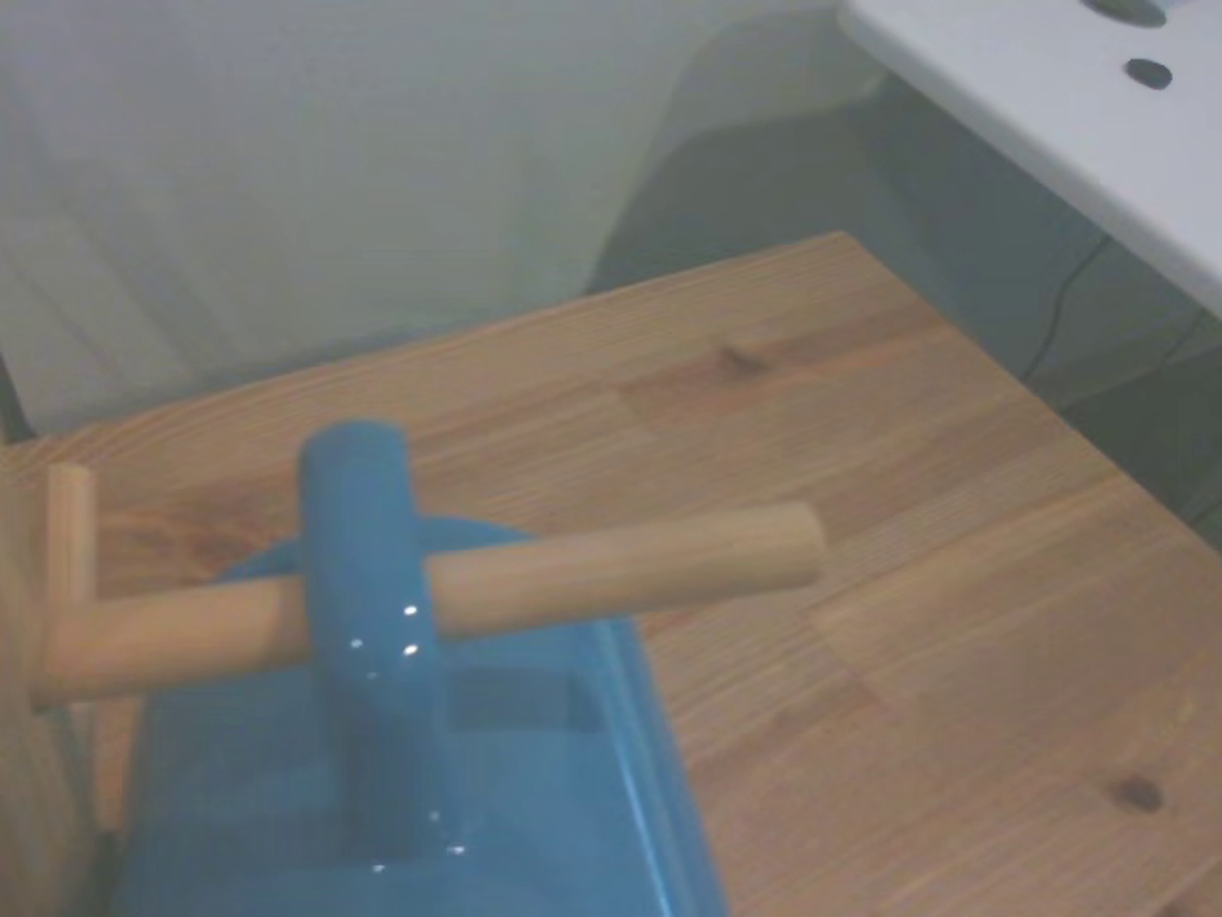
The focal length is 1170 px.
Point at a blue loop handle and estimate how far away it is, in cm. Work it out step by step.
Pixel: (379, 679)
Opposite edges: (313, 649), (436, 632)
Size in pixels = sqrt((436 - 313)**2 + (649 - 632)**2) = 124 px
True size ~ 1.4 cm
Distance from the camera = focal length * true size / size in pixels = 1170 * 1.4 / 124 = 13.2 cm
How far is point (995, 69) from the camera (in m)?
0.733
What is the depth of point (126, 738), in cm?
33.4
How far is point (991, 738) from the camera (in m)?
0.391
